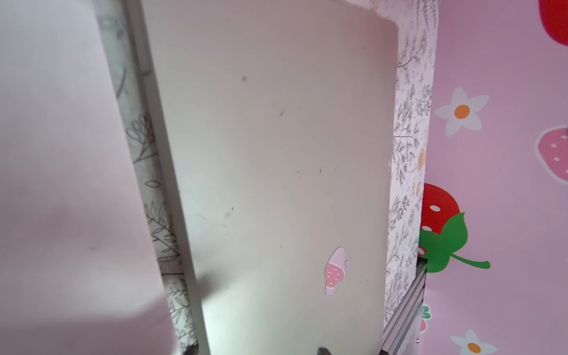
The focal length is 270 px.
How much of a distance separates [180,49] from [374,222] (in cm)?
20.7

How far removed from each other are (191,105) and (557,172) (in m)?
0.461

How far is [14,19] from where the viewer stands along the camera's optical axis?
0.060m

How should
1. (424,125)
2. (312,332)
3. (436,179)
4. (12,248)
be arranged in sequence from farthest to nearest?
(436,179), (424,125), (312,332), (12,248)

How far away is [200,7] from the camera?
9.4 centimetres

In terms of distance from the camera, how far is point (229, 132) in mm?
107

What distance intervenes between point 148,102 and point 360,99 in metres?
0.148

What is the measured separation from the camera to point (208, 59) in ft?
0.321

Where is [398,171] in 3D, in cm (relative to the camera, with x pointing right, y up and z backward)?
(11.9, 0.5, -29.8)

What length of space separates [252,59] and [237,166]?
0.041 m

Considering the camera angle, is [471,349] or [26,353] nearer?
[26,353]

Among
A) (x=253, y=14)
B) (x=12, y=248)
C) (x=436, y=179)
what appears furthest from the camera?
(x=436, y=179)

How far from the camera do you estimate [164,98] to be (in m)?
0.086

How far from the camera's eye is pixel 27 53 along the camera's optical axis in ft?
0.205

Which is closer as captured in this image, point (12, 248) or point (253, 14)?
point (12, 248)

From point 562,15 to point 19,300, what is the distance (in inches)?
19.79

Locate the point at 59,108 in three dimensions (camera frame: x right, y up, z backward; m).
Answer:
(-0.060, 0.017, -0.068)

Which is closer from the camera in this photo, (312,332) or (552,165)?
(312,332)

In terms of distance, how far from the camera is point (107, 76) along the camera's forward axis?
77 mm

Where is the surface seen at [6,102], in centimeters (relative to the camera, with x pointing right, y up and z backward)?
(-6.6, 1.7, -6.0)

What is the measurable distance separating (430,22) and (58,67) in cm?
35.9

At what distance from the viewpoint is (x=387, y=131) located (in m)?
0.247

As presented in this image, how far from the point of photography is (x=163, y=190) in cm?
9.2
